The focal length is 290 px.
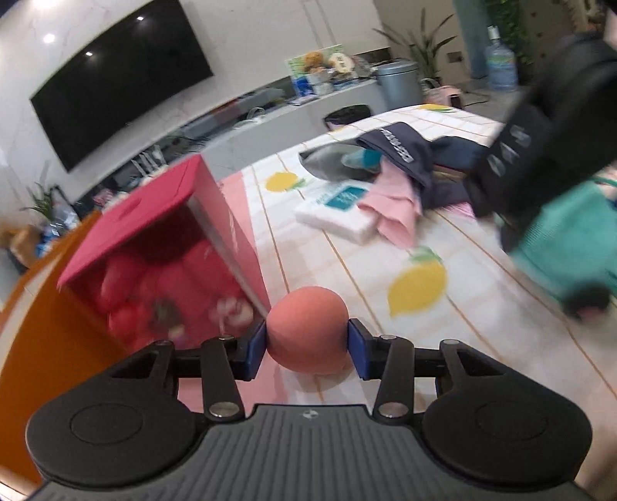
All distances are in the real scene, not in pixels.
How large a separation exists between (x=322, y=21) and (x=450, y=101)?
0.964 m

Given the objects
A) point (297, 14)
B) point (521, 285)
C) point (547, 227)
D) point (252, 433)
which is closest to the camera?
point (252, 433)

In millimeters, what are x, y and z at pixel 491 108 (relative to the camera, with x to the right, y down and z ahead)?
(1168, -953, 1398)

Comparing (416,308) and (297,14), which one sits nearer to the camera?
(416,308)

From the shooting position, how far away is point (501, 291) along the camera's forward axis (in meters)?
0.156

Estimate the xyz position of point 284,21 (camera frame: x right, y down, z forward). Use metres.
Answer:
(-0.154, -1.429, 1.316)

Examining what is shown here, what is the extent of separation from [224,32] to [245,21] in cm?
14.1

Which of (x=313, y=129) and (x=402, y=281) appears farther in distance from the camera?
(x=313, y=129)

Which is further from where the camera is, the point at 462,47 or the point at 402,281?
the point at 462,47

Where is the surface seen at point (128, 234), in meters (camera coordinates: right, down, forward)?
(-0.099, -0.012, 0.136)

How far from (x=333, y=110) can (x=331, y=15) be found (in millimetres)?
701

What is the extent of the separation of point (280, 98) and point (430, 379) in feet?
6.082

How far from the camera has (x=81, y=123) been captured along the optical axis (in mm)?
1224

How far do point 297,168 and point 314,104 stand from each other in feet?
4.138

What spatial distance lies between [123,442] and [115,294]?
0.144 metres

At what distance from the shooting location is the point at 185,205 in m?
0.141

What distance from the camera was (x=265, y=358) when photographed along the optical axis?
0.185 metres

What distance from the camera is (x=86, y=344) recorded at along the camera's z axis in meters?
0.169

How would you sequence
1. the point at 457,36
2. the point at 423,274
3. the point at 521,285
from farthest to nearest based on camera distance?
1. the point at 457,36
2. the point at 423,274
3. the point at 521,285

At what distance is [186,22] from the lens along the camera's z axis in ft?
3.628

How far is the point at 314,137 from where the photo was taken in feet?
5.094

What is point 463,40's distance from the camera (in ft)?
5.074

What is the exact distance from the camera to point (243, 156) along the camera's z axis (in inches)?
60.14
